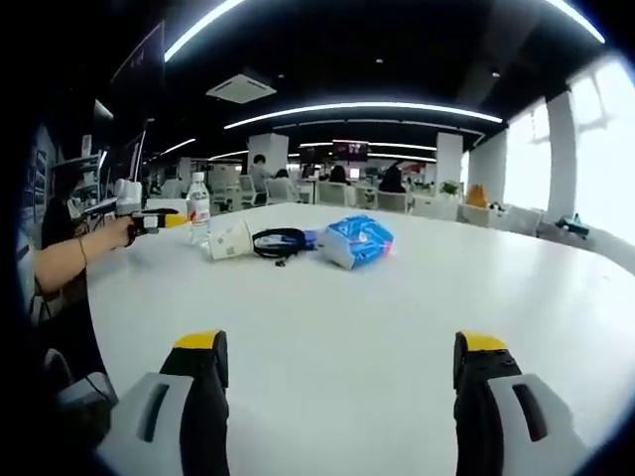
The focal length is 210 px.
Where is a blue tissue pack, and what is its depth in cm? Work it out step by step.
Position in the image: (353, 242)
Endpoints: (348, 218), (365, 264)
Size in pixels = sqrt((365 - 348)^2 + (264 - 218)^2) = 49 px
True size ≈ 9.9 cm
Distance from the camera = focal length * true size / size in pixels = 210 * 9.9 / 49 = 42.4 cm
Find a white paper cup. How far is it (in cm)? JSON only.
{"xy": [232, 242], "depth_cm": 36.5}
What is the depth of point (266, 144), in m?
4.947
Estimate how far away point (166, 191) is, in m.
2.083
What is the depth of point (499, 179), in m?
3.195
